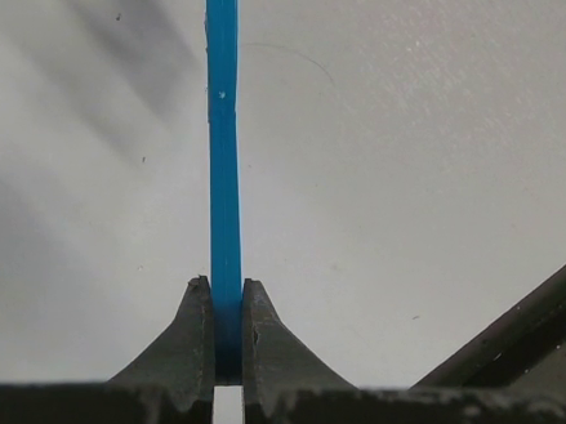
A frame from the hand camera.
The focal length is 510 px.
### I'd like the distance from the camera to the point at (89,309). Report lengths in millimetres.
It's about 279 millimetres away.

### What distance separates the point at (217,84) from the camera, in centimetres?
Close to 14.2 centimetres.

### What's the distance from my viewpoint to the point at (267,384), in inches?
Depth: 2.8 inches.

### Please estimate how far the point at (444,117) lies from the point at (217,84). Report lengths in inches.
I get 7.1 inches.

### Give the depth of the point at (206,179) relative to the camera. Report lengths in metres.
Maybe 0.271 metres.

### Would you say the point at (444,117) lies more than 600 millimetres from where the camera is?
nope

